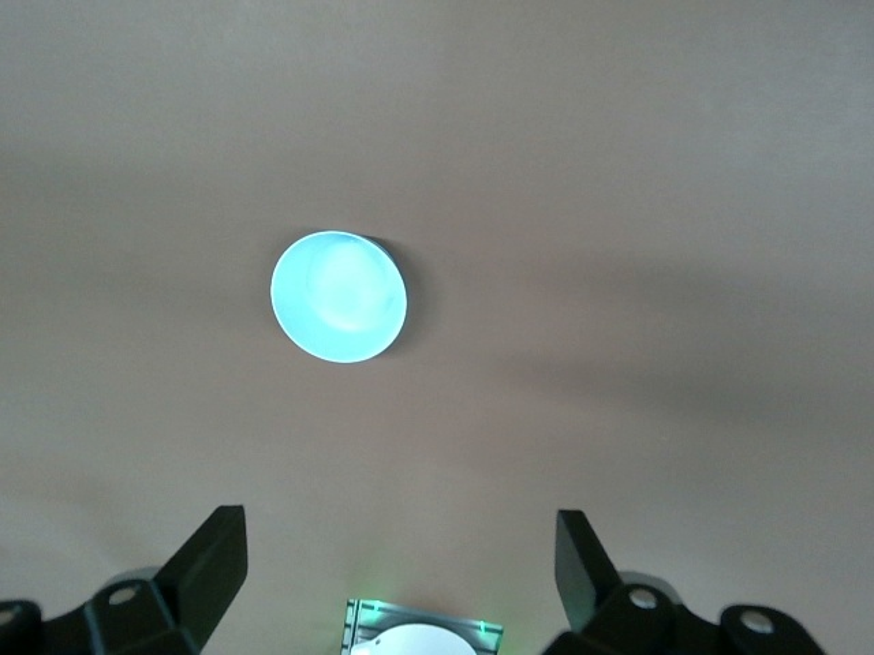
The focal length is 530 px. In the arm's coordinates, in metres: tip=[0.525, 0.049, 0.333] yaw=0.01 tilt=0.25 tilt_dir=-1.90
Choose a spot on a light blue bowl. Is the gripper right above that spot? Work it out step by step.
Light blue bowl: at (337, 292)
Where the gripper would land: (455, 267)
Error right in the picture: about -0.109 m
Error up in the picture: about -0.025 m
Picture right, in the arm's axes = (cos(yaw), sin(yaw)) = (cos(0.01), sin(0.01)) = (1.000, 0.010)
Picture up, in the arm's axes = (-sin(yaw), cos(yaw)) = (-0.010, 1.000)
Move = error right * picture right + error up * picture up = -0.109 * (1.000, 0.010) + (-0.025) * (-0.010, 1.000) = (-0.109, -0.026) m
Goal = tip + move = (0.525, 0.049) + (-0.109, -0.026) = (0.416, 0.023) m
Length of the move = sqrt((-0.109)^2 + (-0.026)^2) = 0.112 m
Lined up (within 0.02 m)? 0.112 >= 0.02, so no
